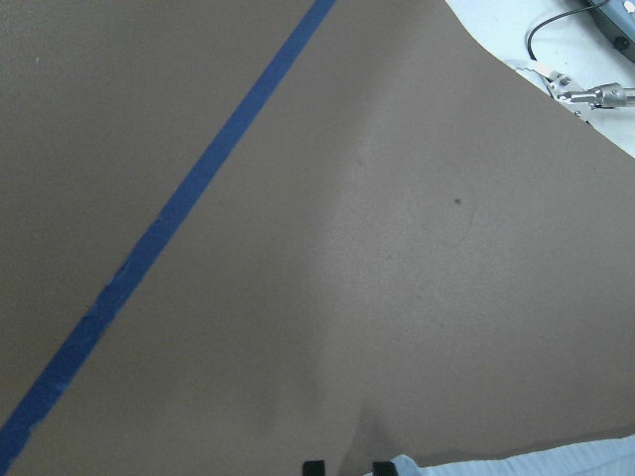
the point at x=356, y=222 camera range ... 9 inches
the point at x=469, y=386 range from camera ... 9 inches
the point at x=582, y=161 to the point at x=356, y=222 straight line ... 7 inches
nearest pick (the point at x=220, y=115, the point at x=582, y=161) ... The point at x=220, y=115
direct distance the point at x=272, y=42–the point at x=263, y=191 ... 3 inches
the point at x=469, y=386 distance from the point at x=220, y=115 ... 7 inches
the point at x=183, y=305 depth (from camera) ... 7 inches
